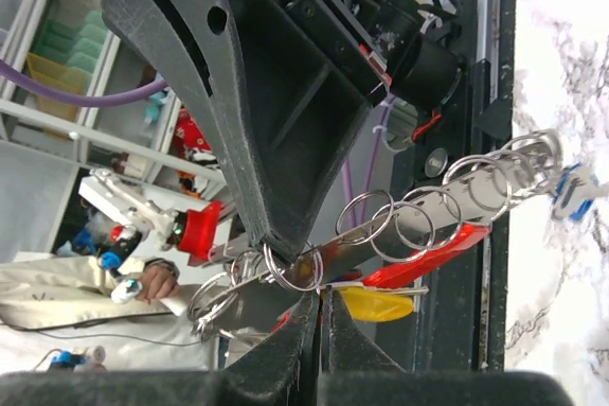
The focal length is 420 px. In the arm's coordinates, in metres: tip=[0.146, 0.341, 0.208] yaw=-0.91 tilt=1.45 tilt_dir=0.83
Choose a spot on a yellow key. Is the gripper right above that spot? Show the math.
Yellow key: at (368, 305)
Where the gripper would land: (598, 359)
Error right in the image ≈ 0.013 m (as if seen from straight overhead; perspective puts the point's pixel left of the landing spot)
Error up in the image ≈ -0.005 m (as if seen from straight overhead; perspective puts the point's pixel above the landing spot)
Image right, in the arm's axes = (cos(yaw), sin(yaw)) = (cos(-0.91), sin(-0.91)) = (0.614, -0.790)
Image up, in the arm's axes = (-sin(yaw), cos(yaw)) = (0.790, 0.614)
Move = error right × image right + error up × image up = 0.013 × (0.614, -0.790) + (-0.005) × (0.790, 0.614) = (0.004, -0.013) m
Target = tip + move = (0.146, 0.341) + (0.004, -0.013) = (0.150, 0.328) m
Length of the move = √(0.004² + (-0.013)²) = 0.014 m
Lined up (within 0.02 m)? 0.014 < 0.02, so yes
